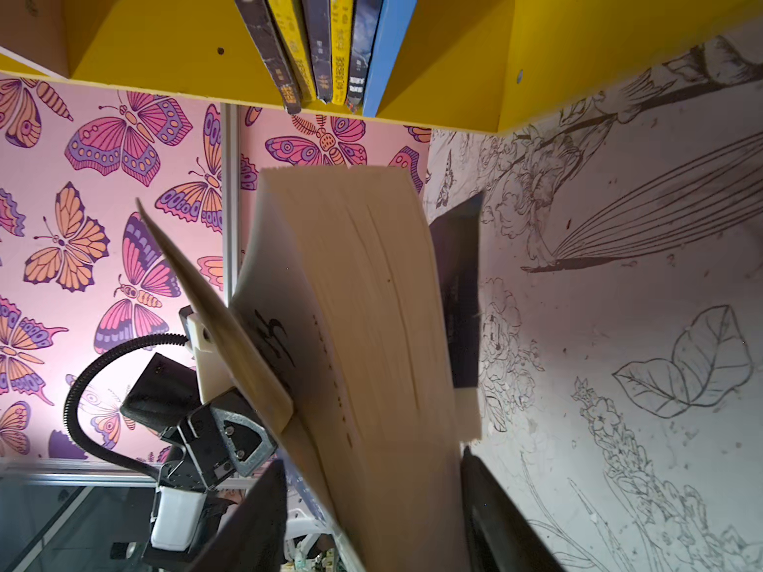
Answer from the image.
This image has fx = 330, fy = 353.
(1) Would packing the dark book seen at <271, 45> away shrink the tally of items left of the gripper in the camera's view? Answer in JSON.
Solution: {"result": "yes"}
(2) From the camera's view, which way should the gripper move to reach the dark book seen at <271, 45>: left or right? Answer in JSON.
Solution: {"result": "left"}
